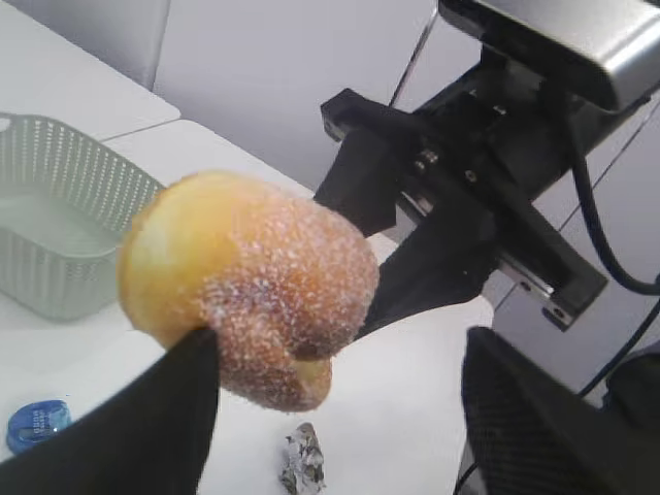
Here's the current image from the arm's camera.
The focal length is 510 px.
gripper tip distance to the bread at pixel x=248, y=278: 30 millimetres
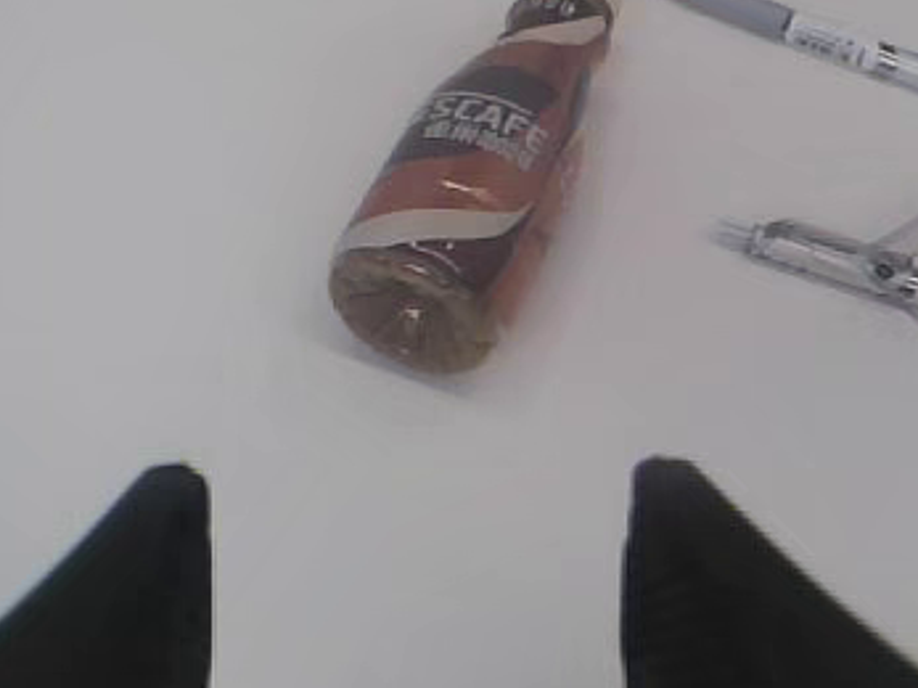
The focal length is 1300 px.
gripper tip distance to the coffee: 267 millimetres
